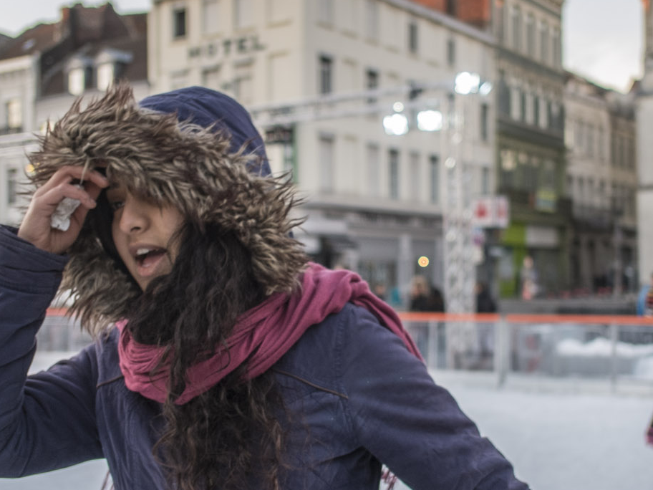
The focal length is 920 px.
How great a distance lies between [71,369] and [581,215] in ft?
149

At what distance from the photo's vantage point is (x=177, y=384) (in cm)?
155

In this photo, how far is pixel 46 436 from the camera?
1.80m

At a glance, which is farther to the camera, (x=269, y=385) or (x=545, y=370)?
(x=545, y=370)

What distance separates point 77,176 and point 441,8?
118 ft

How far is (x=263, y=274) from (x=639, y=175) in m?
35.8

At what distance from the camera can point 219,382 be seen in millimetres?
1584

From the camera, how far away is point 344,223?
29820 mm

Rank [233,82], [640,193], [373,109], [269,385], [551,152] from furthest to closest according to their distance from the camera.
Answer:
[551,152]
[640,193]
[233,82]
[373,109]
[269,385]

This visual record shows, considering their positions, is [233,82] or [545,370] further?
[233,82]

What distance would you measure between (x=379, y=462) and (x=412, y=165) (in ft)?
105

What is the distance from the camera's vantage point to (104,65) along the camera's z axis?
28.2 metres

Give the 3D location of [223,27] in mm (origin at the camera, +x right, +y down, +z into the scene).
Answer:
(-3161, -6737, 29009)

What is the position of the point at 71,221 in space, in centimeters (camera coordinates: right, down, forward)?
(-45, -4, 166)

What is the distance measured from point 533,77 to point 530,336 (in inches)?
1165

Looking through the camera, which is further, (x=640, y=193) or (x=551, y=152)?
(x=551, y=152)

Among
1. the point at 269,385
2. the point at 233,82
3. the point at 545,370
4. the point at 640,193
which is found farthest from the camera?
the point at 640,193

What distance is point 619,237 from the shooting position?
4812cm

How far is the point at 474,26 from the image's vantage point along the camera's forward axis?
36.1 meters

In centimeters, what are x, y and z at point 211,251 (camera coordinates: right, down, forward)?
(-20, 1, 165)

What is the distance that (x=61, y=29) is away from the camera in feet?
77.8

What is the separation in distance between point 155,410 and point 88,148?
1.58 feet

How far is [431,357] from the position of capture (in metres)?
13.6
